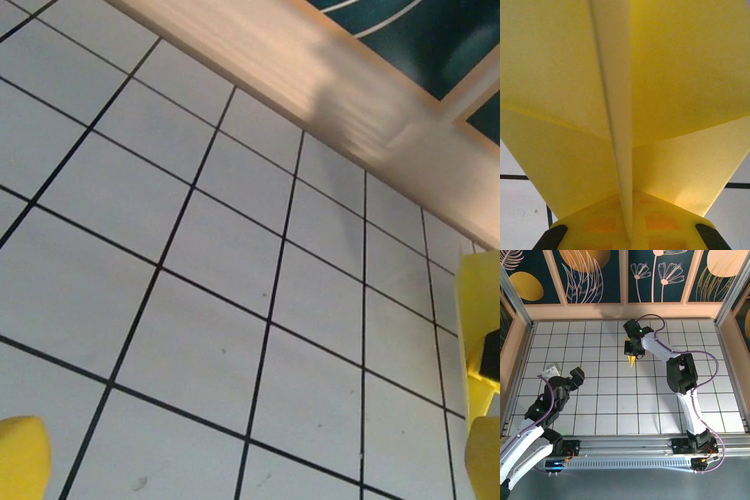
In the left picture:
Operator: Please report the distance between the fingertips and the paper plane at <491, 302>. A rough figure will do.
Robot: 35 centimetres
